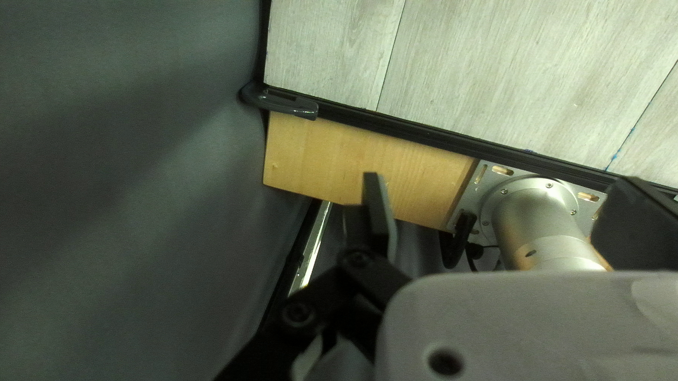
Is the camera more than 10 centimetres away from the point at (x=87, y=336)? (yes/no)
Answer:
yes
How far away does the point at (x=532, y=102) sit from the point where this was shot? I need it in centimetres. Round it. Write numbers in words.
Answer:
forty-seven centimetres
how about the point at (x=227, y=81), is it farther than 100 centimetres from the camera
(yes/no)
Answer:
no
